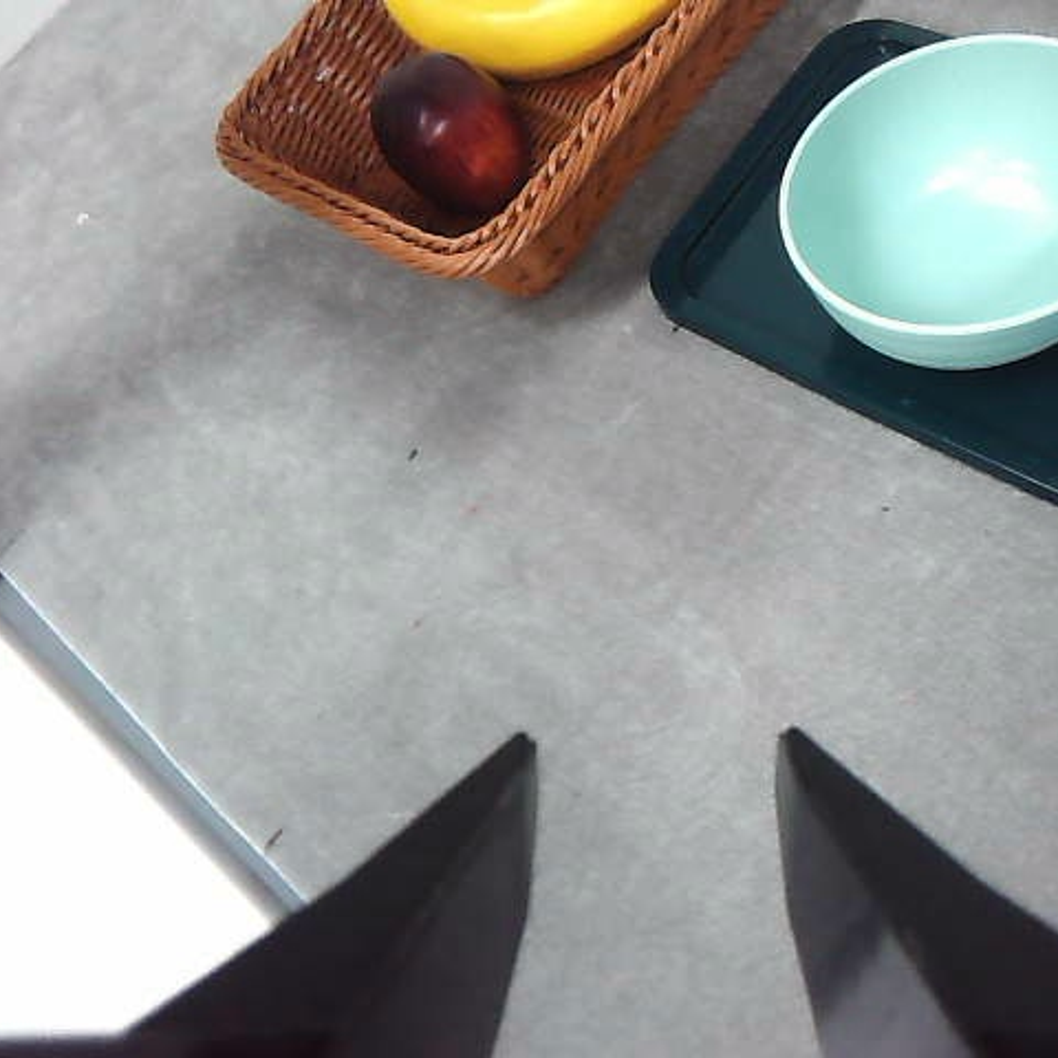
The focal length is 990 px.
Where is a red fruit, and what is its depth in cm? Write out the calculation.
Location: (446, 122)
Endpoints: (408, 179), (496, 83)
Span in pixels = √((496 - 408)² + (179 - 83)²) = 130 px
True span ≈ 5.4 cm
Distance from the camera = focal length × true span / span in pixels = 990 × 5.4 / 130 = 41.1 cm
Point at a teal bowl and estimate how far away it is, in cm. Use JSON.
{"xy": [975, 197], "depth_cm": 37.0}
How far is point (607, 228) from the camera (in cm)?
43.7
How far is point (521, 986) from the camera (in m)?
0.314
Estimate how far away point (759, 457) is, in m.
0.367
